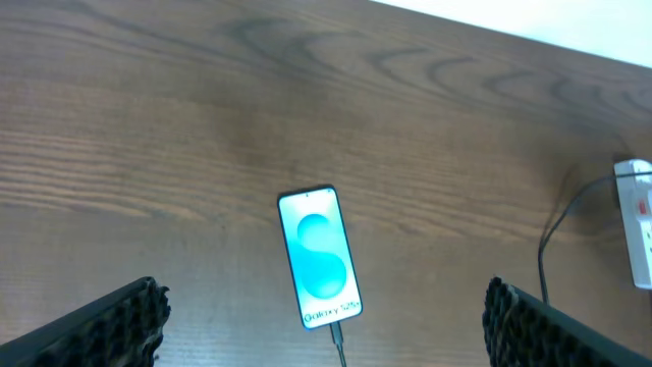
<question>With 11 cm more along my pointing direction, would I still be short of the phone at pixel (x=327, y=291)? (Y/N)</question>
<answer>Y</answer>
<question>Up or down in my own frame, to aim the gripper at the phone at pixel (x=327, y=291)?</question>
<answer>down</answer>
